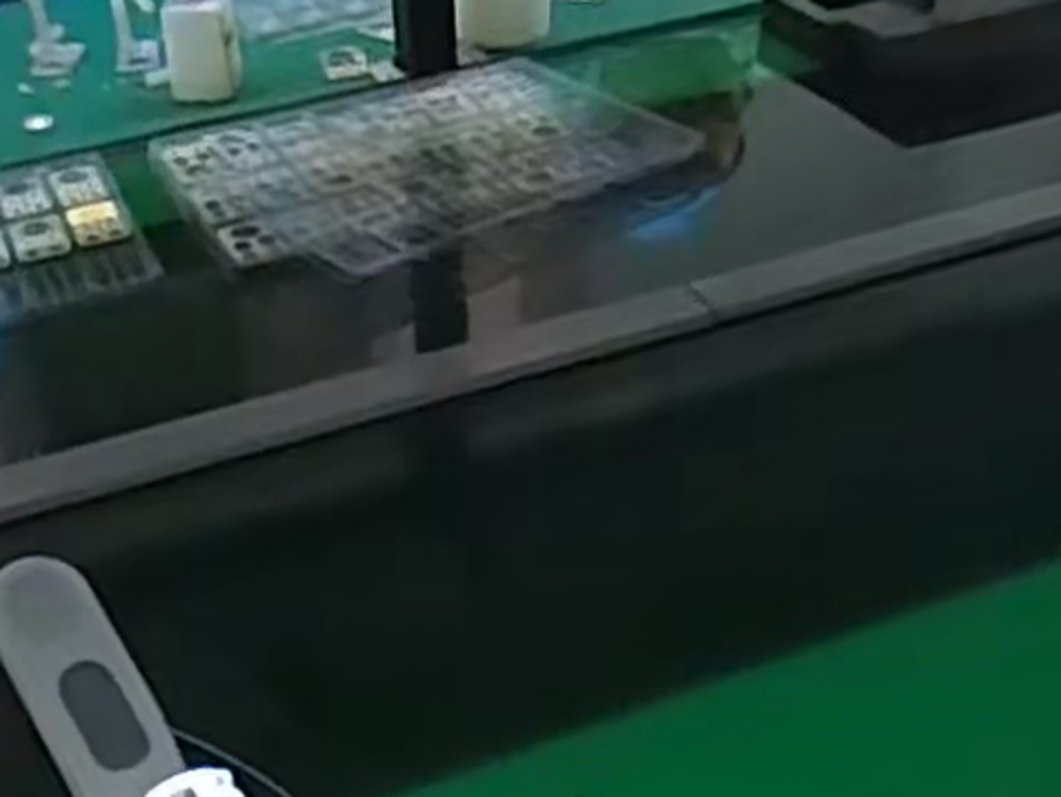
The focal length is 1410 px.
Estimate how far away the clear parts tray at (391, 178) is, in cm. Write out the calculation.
Edges: (209, 246), (698, 132)
True span ≈ 39.2 cm
Span in pixels = √((698 - 209)² + (246 - 132)²) = 502 px
Distance = focal length × true span / span in pixels = 1410 × 39.2 / 502 = 110.1 cm
